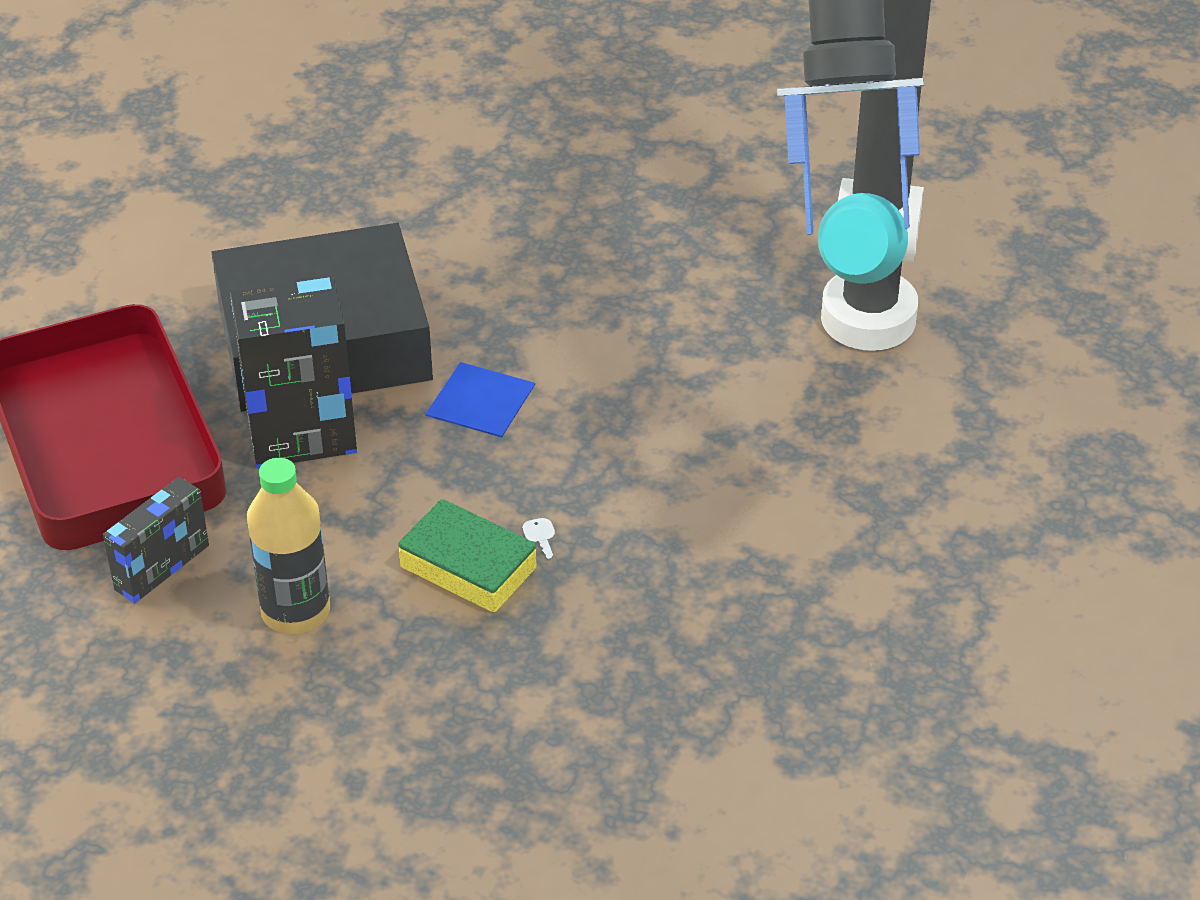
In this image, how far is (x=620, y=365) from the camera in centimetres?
237.2

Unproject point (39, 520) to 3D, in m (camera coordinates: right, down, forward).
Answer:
(-0.503, 0.063, 2.186)

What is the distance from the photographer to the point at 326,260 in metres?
2.378

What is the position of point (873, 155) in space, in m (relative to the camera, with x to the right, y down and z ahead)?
(0.252, -0.271, 2.244)

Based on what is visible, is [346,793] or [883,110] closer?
[346,793]

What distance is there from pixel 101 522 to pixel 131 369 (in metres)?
0.227

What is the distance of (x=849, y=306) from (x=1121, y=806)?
611 mm

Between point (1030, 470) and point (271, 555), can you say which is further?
point (1030, 470)

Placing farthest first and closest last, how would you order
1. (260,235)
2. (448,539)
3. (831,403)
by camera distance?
(260,235) → (831,403) → (448,539)

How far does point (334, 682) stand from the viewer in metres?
2.084

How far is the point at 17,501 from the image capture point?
2.241 metres

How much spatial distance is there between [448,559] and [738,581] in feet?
0.847

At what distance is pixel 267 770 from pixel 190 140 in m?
0.875

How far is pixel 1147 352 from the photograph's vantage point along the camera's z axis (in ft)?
7.821

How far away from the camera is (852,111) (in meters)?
2.667

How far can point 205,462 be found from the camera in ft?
7.455

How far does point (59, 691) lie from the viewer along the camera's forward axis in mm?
2078
